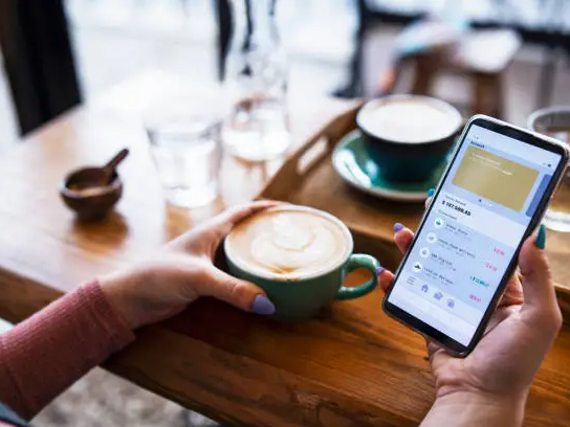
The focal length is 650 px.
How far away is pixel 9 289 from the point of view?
84 centimetres

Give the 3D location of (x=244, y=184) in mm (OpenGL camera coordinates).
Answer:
(-63, 45, -1010)

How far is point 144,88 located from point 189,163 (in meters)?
0.42

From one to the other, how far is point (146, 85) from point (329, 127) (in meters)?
0.51

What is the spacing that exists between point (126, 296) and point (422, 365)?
345 mm

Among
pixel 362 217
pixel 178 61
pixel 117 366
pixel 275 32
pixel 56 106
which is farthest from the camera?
pixel 178 61

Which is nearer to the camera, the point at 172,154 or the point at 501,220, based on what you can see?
the point at 501,220

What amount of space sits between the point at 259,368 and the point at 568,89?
2.36 meters

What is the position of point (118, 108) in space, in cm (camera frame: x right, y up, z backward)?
(-33, 21, -126)

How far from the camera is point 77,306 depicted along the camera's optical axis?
0.75 metres

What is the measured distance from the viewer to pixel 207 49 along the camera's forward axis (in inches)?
123

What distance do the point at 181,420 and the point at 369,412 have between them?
81 centimetres

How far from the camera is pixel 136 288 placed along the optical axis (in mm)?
750

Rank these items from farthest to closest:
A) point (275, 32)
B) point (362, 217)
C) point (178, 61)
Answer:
point (178, 61) > point (275, 32) > point (362, 217)

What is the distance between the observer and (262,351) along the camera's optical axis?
2.39 ft

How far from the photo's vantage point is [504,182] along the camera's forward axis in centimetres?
63

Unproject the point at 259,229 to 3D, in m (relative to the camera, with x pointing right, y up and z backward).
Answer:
(-0.03, -0.02, -0.78)

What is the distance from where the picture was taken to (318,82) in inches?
112

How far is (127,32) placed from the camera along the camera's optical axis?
11.0ft

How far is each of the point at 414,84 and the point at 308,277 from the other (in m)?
1.52

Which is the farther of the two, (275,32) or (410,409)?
(275,32)

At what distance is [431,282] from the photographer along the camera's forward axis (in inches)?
26.2

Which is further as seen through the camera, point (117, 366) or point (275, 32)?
point (275, 32)
